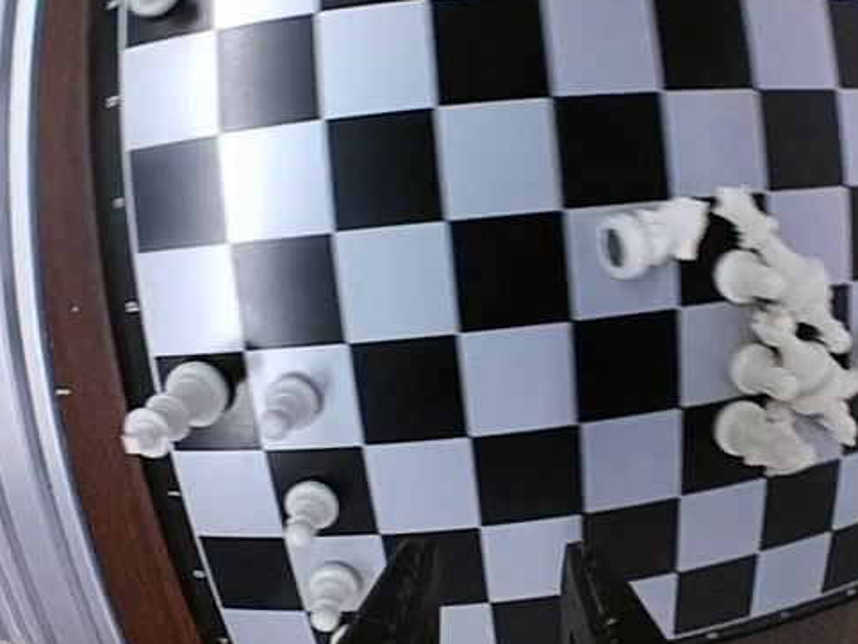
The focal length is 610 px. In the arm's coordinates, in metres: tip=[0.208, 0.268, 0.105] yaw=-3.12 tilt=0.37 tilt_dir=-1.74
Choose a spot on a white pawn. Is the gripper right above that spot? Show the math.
White pawn: pixel (193, 400)
Going straight down, the gripper lands at: (479, 423)
Error right in the picture ~ -0.081 m
Error up in the picture ~ 0.010 m
Picture right, in the arm's axes = (cos(yaw), sin(yaw)) = (cos(-3.12), sin(-3.12)) = (-1.000, -0.022)
Picture up, in the arm's axes = (-sin(yaw), cos(yaw)) = (0.022, -1.000)
Move = error right * picture right + error up * picture up = -0.081 * (-1.000, -0.022) + 0.010 * (0.022, -1.000) = (0.081, -0.008) m
Target = tip + move = (0.208, 0.268) + (0.081, -0.008) = (0.289, 0.260) m
Distance to move = sqrt(0.081**2 + (-0.008)**2) = 0.081 m
Lined up (within 0.02 m)? 0.081 >= 0.02, so no
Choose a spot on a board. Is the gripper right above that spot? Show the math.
Board: pixel (416, 74)
Going straight down, the gripper lands at: (479, 423)
Error right in the picture ~ -0.016 m
Error up in the picture ~ 0.099 m
Picture right, in the arm's axes = (cos(yaw), sin(yaw)) = (cos(-3.12), sin(-3.12)) = (-1.000, -0.022)
Picture up, in the arm's axes = (-sin(yaw), cos(yaw)) = (0.022, -1.000)
Move = error right * picture right + error up * picture up = -0.016 * (-1.000, -0.022) + 0.099 * (0.022, -1.000) = (0.018, -0.099) m
Target = tip + move = (0.208, 0.268) + (0.018, -0.099) = (0.226, 0.169) m
Distance to move = sqrt(0.018**2 + (-0.099)**2) = 0.101 m
Lined up (within 0.02 m)? 0.101 >= 0.02, so no
